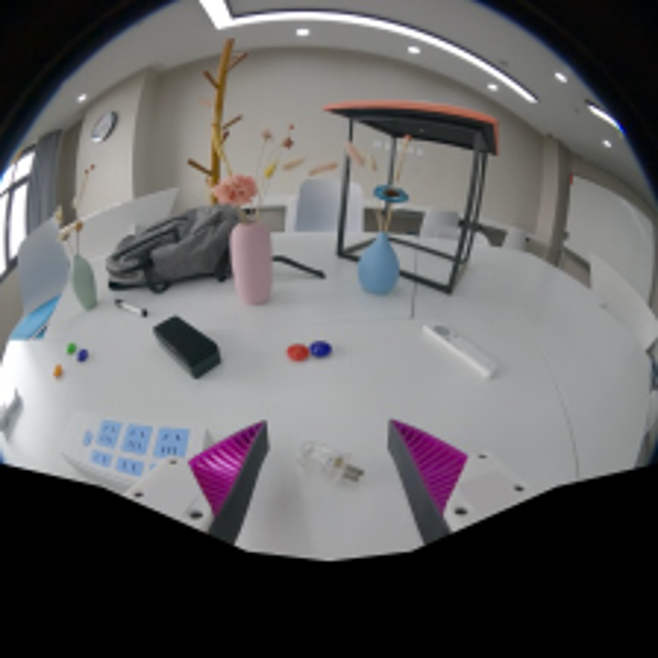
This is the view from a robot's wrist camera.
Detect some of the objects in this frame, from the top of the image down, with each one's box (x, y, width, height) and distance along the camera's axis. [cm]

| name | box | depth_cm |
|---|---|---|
| gray backpack | [106, 206, 132, 88] | 51.8 |
| pink vase | [229, 220, 44, 86] | 41.3 |
| blue vase | [358, 232, 42, 62] | 51.1 |
| white remote control | [423, 326, 73, 53] | 38.2 |
| blue plastic button | [311, 341, 21, 17] | 36.5 |
| red plastic button | [288, 344, 20, 17] | 35.7 |

